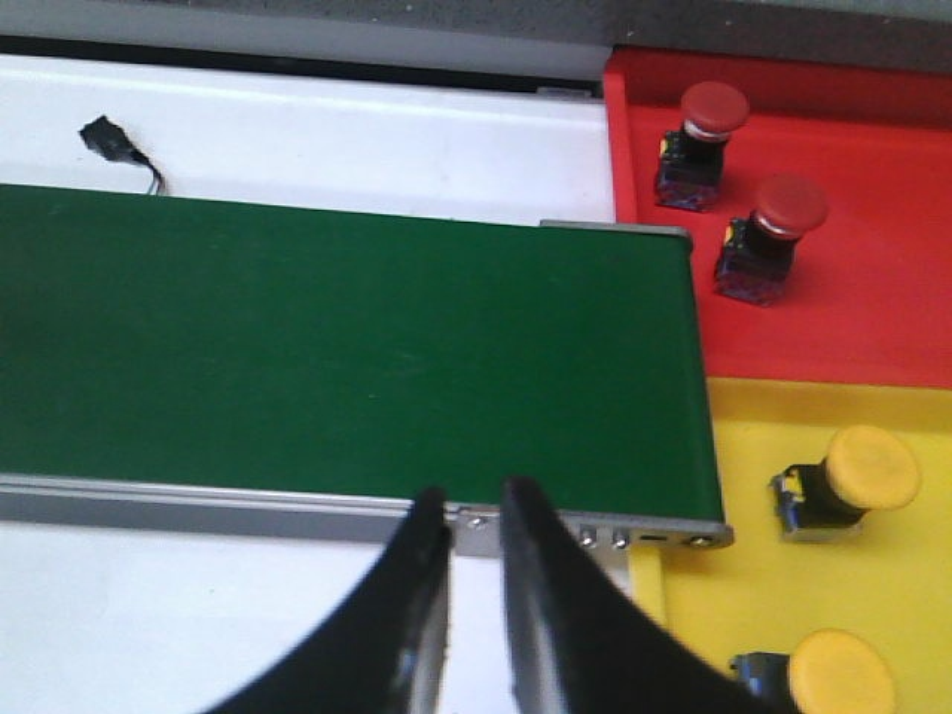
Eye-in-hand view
Give the depth of the yellow tray located at (751, 595) relative to the camera. (in mm) A rough figure will do. -> 349mm.
How wide is the red button located at (716, 107) where the fingers would close on it? (in mm) A rough figure will do. -> 36mm.
Which is further into the scene, the red button located at (716, 107) or the yellow button located at (838, 676)? -> The red button.
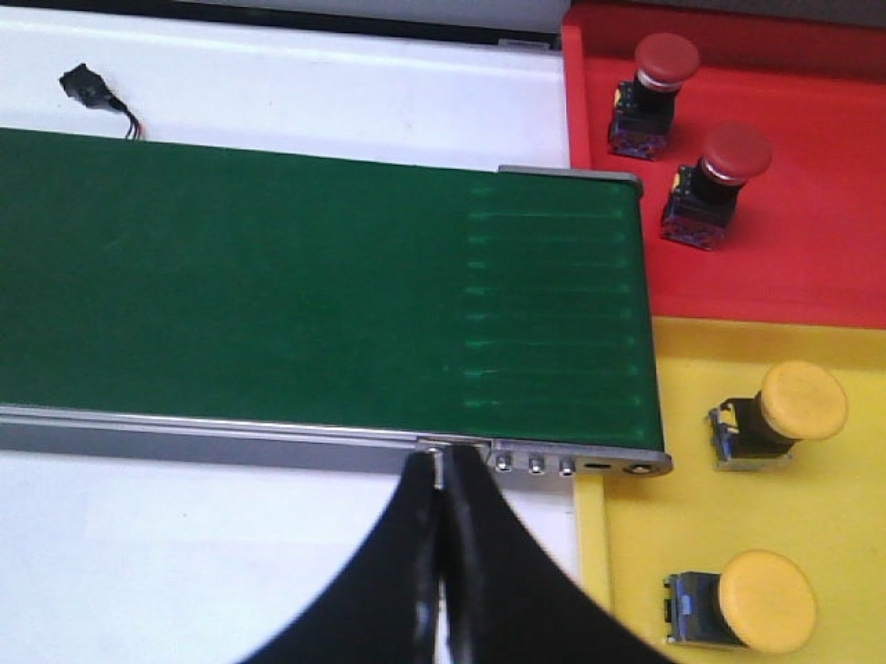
Give the depth of the red tray located at (800, 259) relative to the camera. (in mm) A rough figure will do. -> 434mm.
Which is further into the scene, the yellow button located at (764, 594) or the yellow tray located at (813, 511)? -> The yellow tray.
